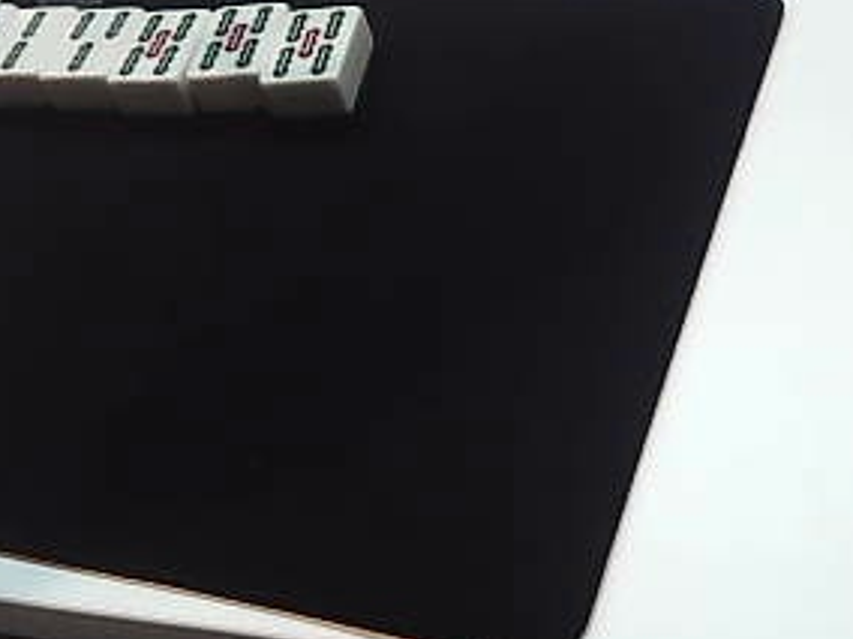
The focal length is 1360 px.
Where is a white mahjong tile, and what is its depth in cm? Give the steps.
Position in the image: (316, 76)
Edges: (271, 61), (367, 61)
Size in pixels = 367 - 271 = 96 px
Real size ≈ 3.7 cm
Distance = focal length × real size / size in pixels = 1360 × 3.7 / 96 = 52.4 cm
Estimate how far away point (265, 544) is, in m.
0.41
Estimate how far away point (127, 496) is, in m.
0.43
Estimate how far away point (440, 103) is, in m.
0.52
